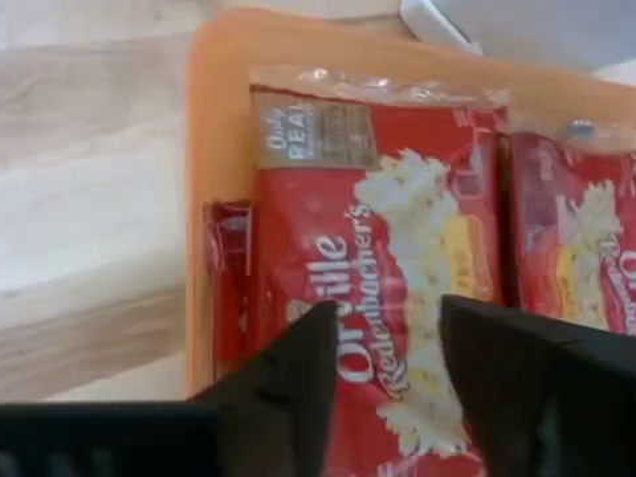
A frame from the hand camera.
Q1. From this vantage point, how far off is the spot at (49, 355)?
A1. 175 mm

Q2. From this vantage point, how far off is the spot at (3, 277)?
A2. 172 mm

Q3. Depth check: is the spot at (25, 154) in front of the spot at (549, 366) from the camera's point of view?
A3. no

Q4. how far is the spot at (49, 355) from the spot at (549, 366) in real life
A4. 182 mm

Q5. In this picture, how far from the camera is the spot at (172, 268)?
A5. 193 mm

